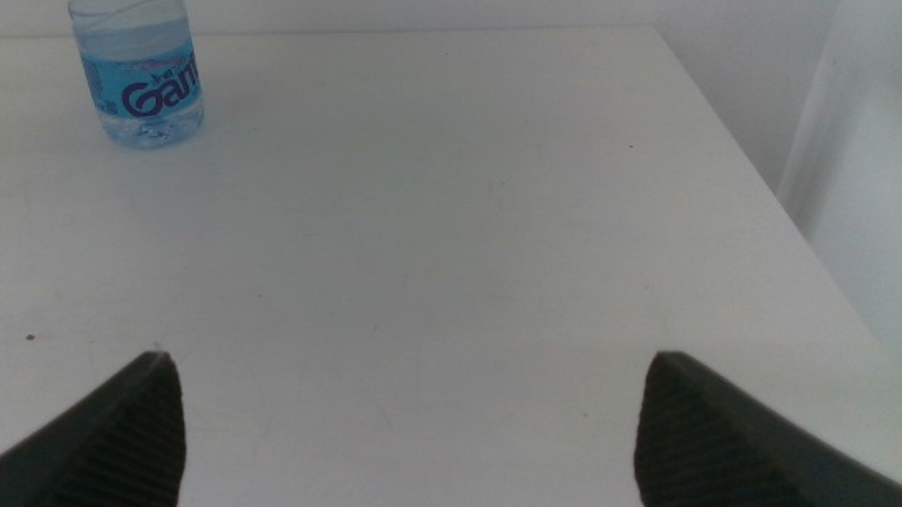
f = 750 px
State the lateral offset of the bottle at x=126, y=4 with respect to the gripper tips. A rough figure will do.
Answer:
15 centimeters left or so.
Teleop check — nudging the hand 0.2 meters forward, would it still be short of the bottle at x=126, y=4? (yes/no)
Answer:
Yes
